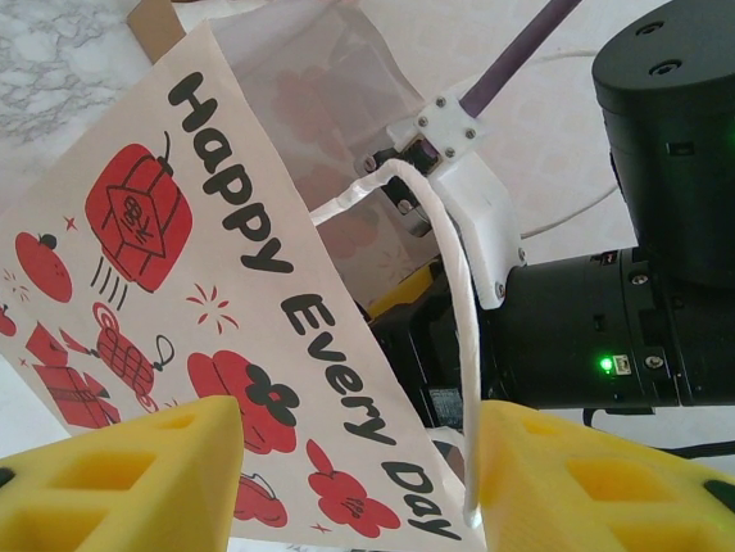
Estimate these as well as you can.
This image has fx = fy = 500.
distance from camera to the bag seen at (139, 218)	18.5 centimeters
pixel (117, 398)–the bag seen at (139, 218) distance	12.6 centimeters
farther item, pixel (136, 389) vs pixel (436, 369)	pixel (136, 389)
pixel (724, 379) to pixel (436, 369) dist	8.6 centimeters
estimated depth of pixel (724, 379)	15.2 centimeters
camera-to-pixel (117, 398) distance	26.3 centimeters
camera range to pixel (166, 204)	17.6 centimeters
